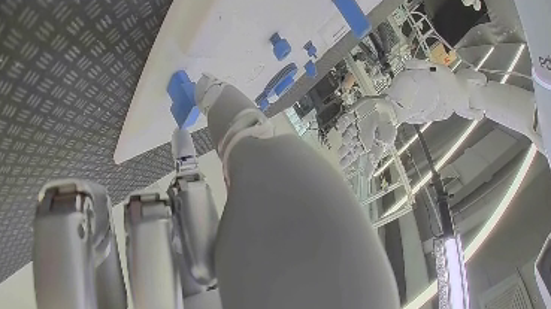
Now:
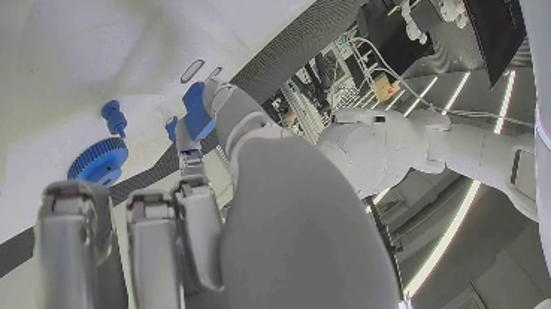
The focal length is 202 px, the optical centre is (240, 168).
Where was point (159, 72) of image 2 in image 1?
[325, 30]
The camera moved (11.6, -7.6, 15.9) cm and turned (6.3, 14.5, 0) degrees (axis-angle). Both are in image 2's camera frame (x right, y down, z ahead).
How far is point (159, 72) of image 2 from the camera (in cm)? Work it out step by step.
Same point in image 1: (325, 30)
Lens distortion: too large to triangulate
Depth ≈ 13.8 cm
